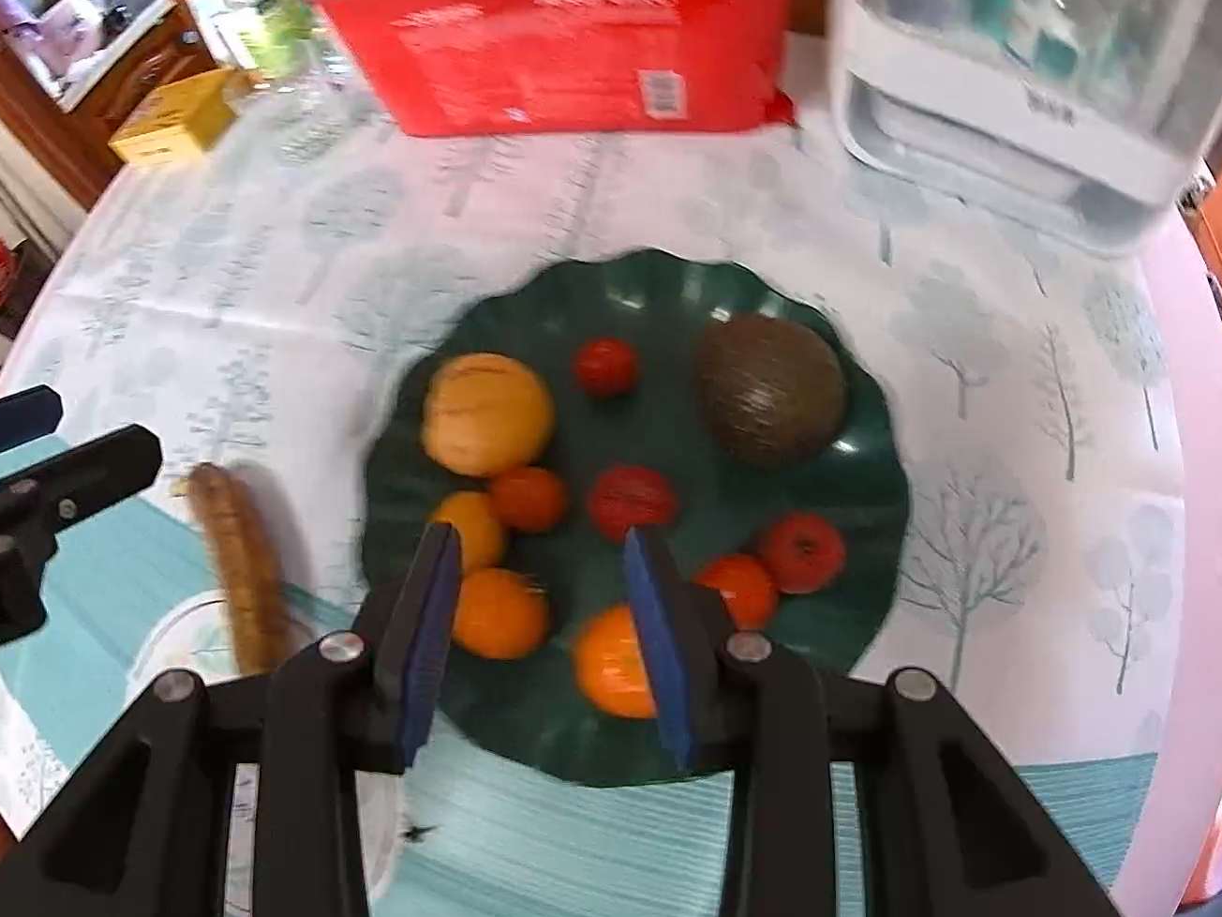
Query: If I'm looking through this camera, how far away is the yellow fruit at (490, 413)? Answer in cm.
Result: 22.9
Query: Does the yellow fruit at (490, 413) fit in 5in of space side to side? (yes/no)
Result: yes
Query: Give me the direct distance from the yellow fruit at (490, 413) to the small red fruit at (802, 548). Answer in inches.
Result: 5.3
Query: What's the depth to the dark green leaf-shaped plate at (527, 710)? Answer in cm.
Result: 21.0
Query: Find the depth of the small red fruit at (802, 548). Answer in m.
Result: 0.198
